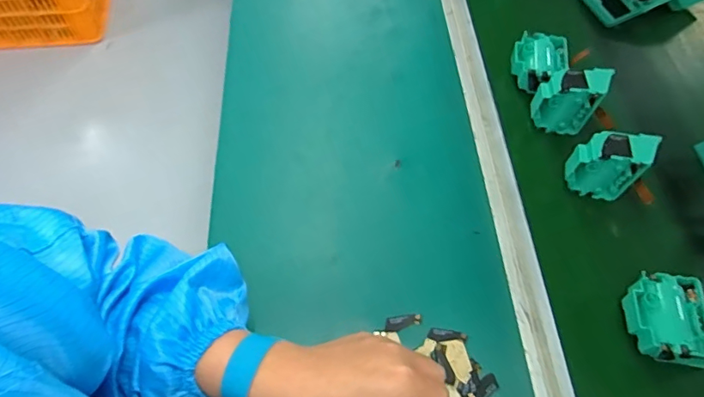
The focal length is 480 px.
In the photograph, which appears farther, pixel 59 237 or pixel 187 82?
pixel 187 82

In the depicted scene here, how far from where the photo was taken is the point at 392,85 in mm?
597

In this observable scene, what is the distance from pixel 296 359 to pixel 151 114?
1.519 metres

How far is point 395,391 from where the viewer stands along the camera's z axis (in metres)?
0.319

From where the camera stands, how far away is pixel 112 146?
5.453ft

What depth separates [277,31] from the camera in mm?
635

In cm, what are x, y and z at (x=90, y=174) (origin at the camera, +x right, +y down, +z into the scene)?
(-90.5, -8.5, 166.2)

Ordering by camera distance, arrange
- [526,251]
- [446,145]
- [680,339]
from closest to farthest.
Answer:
[680,339] → [526,251] → [446,145]

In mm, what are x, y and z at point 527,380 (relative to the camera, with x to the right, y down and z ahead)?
(157, 162, 430)

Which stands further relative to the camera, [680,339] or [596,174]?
[596,174]

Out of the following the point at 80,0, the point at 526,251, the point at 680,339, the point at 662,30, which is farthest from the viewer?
the point at 80,0

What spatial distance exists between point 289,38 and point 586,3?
17.46 inches

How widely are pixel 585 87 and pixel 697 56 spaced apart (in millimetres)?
312

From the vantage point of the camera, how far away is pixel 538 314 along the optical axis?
18.12 inches

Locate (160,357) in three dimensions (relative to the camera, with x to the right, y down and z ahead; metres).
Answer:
(-0.127, 0.106, 0.320)

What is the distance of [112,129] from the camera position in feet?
5.458

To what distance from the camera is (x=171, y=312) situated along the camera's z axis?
331 millimetres

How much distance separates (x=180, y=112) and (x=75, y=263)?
143.1 centimetres

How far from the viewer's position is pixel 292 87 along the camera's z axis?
592mm

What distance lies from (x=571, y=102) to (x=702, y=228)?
0.197 metres

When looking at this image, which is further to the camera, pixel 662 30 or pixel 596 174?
pixel 662 30

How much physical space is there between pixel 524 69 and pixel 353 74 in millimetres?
211

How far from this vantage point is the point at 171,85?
5.426ft
